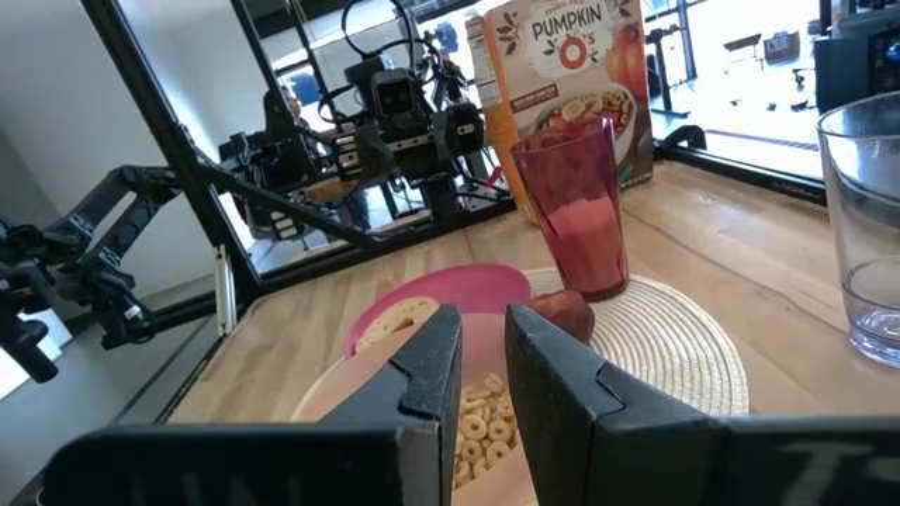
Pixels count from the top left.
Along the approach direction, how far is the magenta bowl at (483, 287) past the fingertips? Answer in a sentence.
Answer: The forward offset of the magenta bowl at (483, 287) from the gripper's fingertips along the gripper's pointing direction is 375 mm.
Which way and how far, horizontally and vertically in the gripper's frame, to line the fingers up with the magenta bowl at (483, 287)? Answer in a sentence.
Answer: It's 15 mm right and 164 mm down in the gripper's frame.
